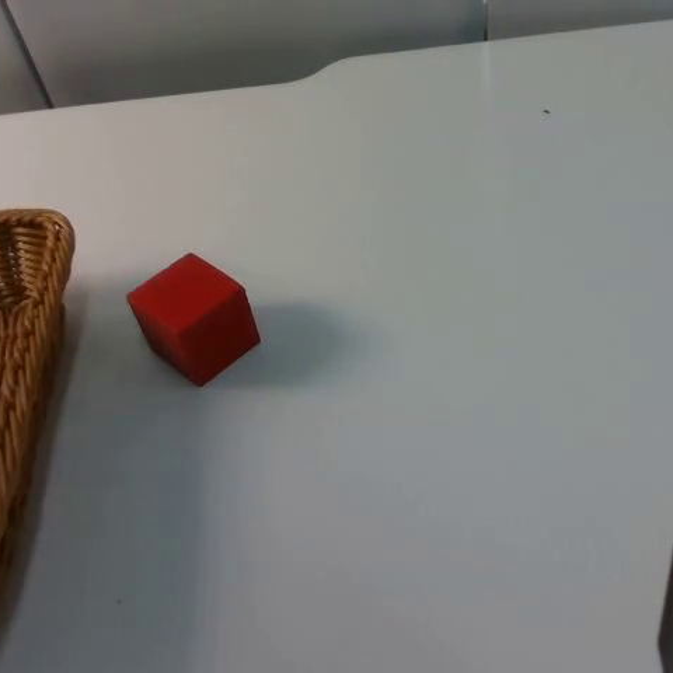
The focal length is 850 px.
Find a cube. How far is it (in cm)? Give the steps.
Pixel: (192, 317)
Edges: (161, 270), (231, 364)
Span in the image = sqrt((231 - 161)**2 + (364 - 270)**2) = 117 px
Real span ~ 6.9 cm
Depth = focal length * real span / span in the image = 850 * 6.9 / 117 = 50.1 cm
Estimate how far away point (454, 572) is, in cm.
42.5
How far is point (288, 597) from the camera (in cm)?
42.4
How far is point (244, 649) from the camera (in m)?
0.409
